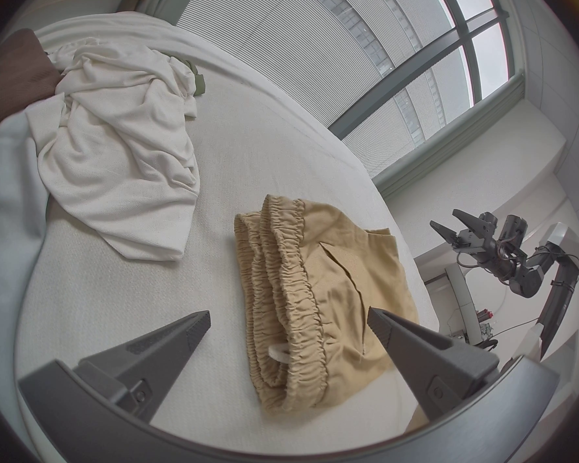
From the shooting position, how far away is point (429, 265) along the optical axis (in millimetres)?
1794

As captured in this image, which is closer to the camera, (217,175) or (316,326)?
(316,326)

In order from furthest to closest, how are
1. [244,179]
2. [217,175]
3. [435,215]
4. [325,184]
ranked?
[435,215] → [325,184] → [244,179] → [217,175]

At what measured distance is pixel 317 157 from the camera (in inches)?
16.97

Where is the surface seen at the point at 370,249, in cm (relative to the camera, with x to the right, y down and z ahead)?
(14.7, 3.3, 29.1)

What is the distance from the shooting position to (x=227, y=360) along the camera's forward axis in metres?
0.090

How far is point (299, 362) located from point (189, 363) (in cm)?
6.5

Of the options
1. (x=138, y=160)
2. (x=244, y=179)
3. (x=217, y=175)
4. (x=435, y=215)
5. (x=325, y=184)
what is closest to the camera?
(x=138, y=160)

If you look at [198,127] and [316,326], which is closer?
[316,326]

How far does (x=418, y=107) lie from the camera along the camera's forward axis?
3.339 ft

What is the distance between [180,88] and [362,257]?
36.3cm

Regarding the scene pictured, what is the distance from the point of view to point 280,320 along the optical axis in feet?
0.322

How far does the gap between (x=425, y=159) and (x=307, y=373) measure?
6.748ft

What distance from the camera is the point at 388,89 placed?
2.937ft

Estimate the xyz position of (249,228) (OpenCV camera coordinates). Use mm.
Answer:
(-30, -2, 125)

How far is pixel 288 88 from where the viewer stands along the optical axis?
929mm

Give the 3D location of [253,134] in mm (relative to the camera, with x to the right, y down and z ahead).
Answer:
(-61, -164, 258)

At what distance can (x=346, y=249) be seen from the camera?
0.239 meters

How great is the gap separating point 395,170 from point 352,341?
1.829 meters

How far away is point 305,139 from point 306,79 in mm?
889

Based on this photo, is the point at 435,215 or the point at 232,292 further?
the point at 435,215

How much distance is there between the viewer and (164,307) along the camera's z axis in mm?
83

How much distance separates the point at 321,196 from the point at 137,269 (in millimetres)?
298
